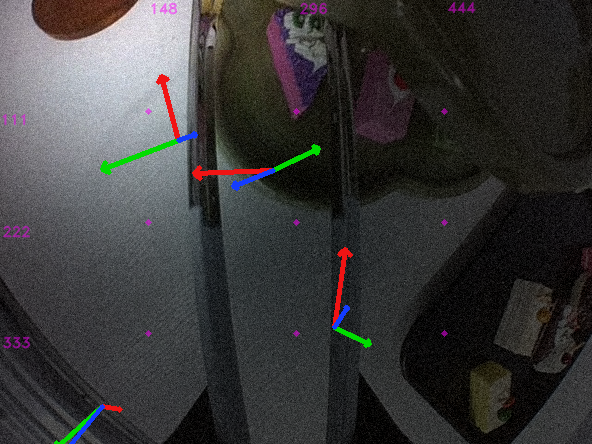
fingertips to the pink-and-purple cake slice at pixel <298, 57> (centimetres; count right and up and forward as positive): 0.8, 10.0, 14.1
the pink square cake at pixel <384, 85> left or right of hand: right
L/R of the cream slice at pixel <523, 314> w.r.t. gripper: right
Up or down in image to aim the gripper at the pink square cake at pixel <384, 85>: up
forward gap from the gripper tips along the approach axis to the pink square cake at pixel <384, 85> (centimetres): 14.0
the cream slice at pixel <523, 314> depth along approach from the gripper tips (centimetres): 10.0
